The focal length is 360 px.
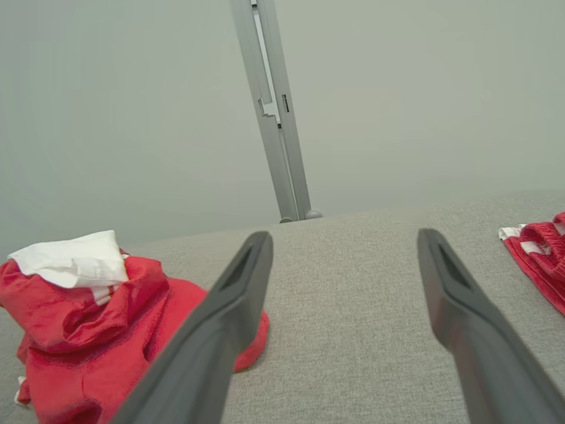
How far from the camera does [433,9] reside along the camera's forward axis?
1.703ft

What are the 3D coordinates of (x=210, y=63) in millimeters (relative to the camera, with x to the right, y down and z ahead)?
(-116, -241, 607)

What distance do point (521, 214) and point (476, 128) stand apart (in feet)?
0.792

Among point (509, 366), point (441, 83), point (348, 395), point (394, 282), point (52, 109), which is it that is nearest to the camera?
point (509, 366)

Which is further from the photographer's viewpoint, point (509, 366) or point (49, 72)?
point (49, 72)

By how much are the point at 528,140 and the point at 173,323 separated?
61.3 centimetres

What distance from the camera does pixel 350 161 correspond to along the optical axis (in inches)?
25.10

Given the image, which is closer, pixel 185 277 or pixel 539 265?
pixel 539 265

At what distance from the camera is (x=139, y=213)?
2.461ft

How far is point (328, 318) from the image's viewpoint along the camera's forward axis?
301 mm

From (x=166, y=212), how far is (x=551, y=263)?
643 millimetres

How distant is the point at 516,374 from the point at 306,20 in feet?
1.949

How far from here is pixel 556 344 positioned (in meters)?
0.231

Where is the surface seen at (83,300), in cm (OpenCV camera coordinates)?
(-13.9, 6.2, 27.1)

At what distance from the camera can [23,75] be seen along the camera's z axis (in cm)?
66.9

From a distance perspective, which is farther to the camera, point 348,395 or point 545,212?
point 545,212

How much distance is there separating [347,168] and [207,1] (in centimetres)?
34.6

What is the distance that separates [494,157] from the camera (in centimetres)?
59.2

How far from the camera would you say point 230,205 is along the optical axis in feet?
2.326

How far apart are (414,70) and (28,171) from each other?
0.737 meters

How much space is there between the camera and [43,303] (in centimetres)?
27.2

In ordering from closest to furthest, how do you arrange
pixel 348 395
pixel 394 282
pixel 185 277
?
pixel 348 395
pixel 394 282
pixel 185 277

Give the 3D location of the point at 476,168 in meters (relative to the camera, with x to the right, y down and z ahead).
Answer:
(0.342, -0.078, 0.605)
